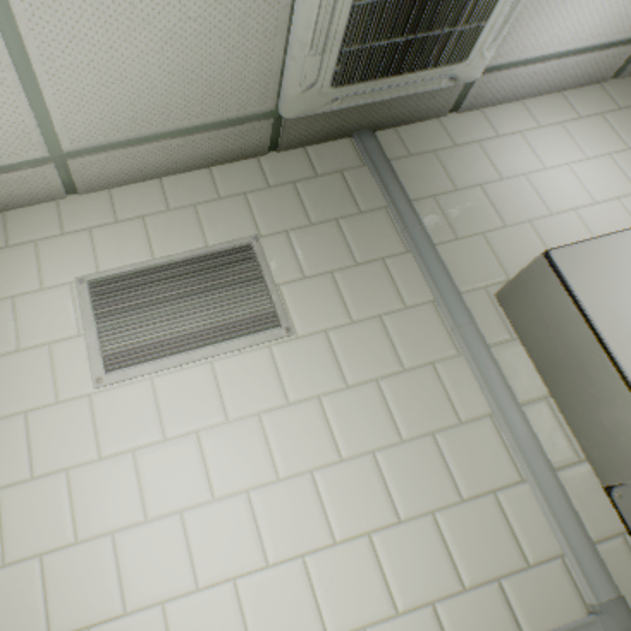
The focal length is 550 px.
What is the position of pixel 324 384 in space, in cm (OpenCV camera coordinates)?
(2, 26, 231)

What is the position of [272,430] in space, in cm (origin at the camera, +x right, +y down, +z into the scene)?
(-18, 43, 221)

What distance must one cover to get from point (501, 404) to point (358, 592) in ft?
2.88

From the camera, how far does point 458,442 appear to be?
91.7 inches

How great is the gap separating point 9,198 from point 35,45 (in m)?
0.87

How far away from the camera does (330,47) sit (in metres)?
2.05

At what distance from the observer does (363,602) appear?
207 cm

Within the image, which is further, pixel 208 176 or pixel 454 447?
pixel 208 176

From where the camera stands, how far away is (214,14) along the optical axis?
177cm

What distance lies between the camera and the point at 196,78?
6.62 feet

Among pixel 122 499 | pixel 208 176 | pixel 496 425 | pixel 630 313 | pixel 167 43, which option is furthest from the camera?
pixel 208 176

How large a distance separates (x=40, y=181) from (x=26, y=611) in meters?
1.62

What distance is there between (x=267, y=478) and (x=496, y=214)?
5.35 ft

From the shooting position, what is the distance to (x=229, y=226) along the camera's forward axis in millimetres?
2495

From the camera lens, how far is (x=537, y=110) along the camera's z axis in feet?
10.1

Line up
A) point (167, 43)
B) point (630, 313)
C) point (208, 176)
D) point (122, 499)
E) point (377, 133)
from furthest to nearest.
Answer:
point (377, 133) → point (208, 176) → point (630, 313) → point (122, 499) → point (167, 43)

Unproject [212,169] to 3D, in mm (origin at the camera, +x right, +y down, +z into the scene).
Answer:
(-511, -724, 2592)

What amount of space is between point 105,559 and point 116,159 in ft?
5.16

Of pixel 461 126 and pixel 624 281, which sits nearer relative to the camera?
pixel 624 281

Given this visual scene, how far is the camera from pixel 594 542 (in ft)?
7.53

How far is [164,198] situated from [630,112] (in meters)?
2.55

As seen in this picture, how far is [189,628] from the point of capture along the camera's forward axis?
6.34 feet
